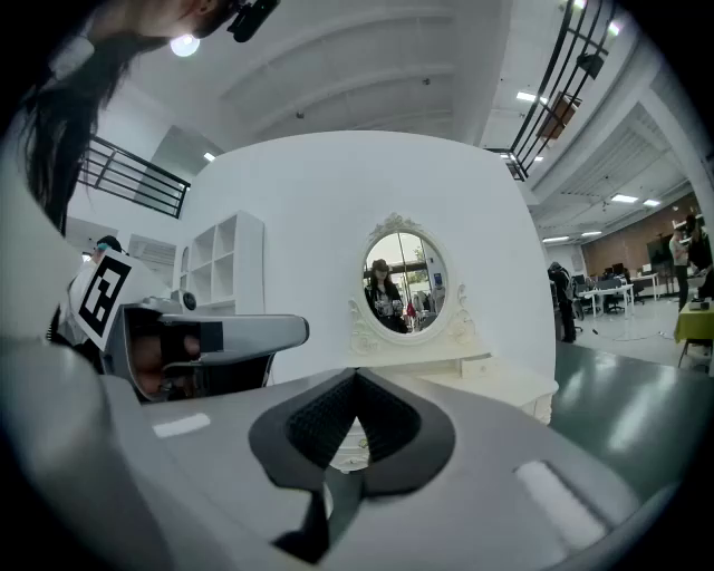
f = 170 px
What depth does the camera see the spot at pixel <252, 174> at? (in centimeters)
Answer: 135.8 centimeters from the camera.
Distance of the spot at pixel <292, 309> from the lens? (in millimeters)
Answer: Around 1042 millimeters.
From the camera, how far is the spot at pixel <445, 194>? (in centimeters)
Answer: Looks like 84.7 centimeters.
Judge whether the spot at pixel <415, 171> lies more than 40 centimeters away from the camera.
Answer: Yes.
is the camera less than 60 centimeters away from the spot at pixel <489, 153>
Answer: No.
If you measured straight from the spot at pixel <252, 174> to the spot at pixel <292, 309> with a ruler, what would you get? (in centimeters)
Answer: Looks like 145.7 centimeters.
